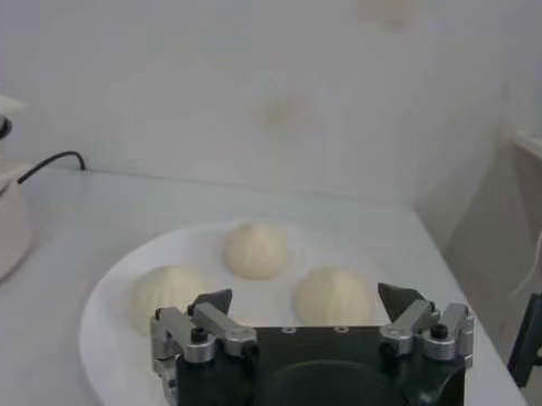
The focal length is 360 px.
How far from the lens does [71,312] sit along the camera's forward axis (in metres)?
0.37

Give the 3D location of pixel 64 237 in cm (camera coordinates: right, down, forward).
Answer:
(-27.2, 4.6, 49.2)

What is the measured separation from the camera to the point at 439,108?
59.1cm

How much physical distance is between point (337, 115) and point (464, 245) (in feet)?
1.23

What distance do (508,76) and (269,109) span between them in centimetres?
38.7

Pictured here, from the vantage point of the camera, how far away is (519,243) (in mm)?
696

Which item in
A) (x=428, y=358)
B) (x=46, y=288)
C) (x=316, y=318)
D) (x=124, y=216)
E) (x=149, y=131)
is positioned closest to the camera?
(x=428, y=358)

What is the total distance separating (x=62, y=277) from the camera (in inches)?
16.58

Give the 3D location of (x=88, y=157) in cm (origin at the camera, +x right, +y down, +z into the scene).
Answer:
(-32.7, -8.2, 67.0)

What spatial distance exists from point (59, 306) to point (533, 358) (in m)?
0.58

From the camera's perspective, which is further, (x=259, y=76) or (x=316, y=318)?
(x=259, y=76)

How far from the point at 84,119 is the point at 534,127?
77.0 cm

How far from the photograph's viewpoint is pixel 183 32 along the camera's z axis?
0.56 meters

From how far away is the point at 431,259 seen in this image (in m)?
0.51

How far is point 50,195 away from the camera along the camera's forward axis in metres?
0.59

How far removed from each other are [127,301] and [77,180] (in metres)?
0.37

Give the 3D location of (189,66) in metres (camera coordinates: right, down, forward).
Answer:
(-0.129, -0.216, 0.587)

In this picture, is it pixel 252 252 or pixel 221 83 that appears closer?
pixel 252 252

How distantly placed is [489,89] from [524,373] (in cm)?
42.8

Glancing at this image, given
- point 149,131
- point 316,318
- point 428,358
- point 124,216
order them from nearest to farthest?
point 428,358 → point 316,318 → point 124,216 → point 149,131

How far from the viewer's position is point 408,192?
26.08 inches

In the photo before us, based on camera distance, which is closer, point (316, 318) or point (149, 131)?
point (316, 318)

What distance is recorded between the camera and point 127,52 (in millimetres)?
583
